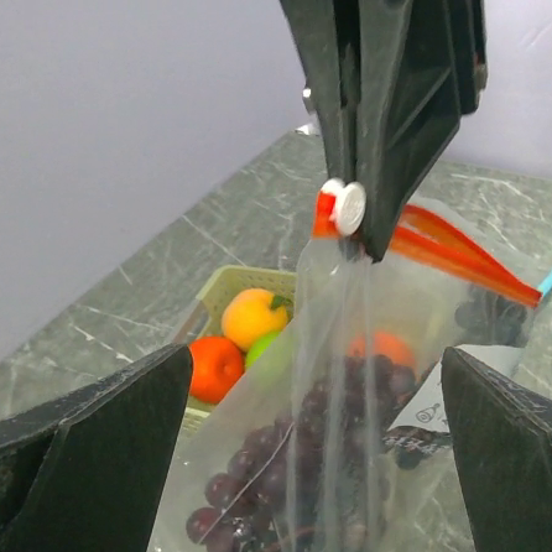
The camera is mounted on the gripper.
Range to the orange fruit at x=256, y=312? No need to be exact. Depth: 23 in.
